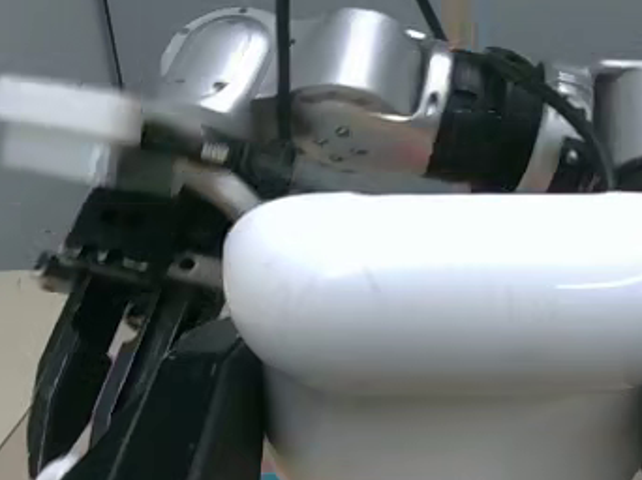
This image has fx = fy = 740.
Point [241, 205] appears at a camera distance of 262 mm.
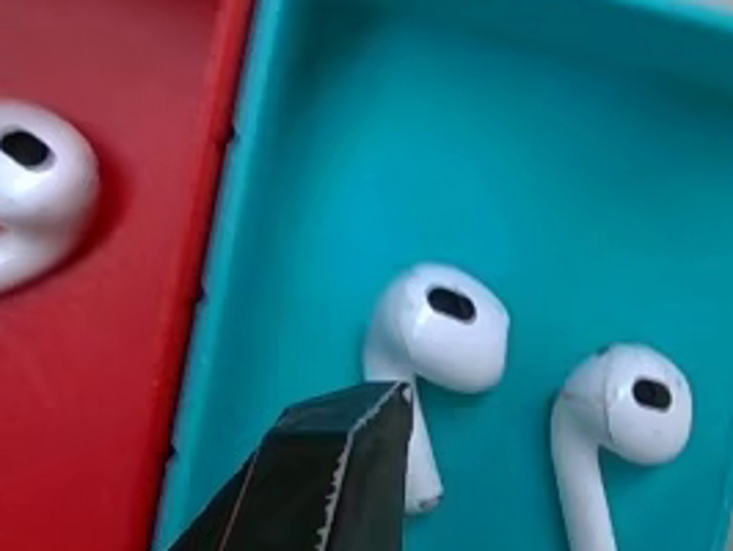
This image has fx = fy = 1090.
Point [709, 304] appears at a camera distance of 146 mm.
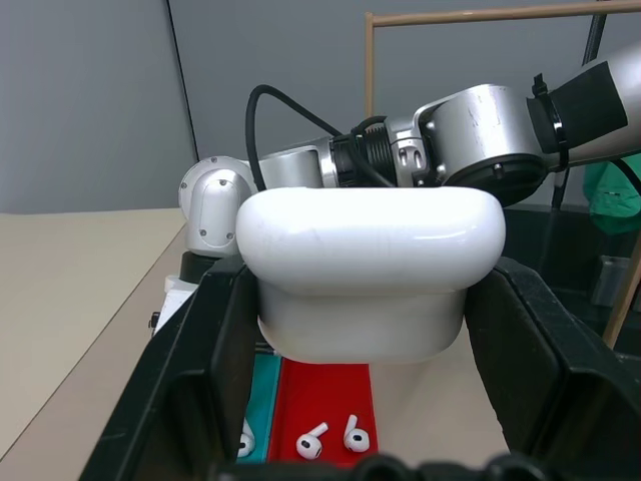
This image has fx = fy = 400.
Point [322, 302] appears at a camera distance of 85 mm.
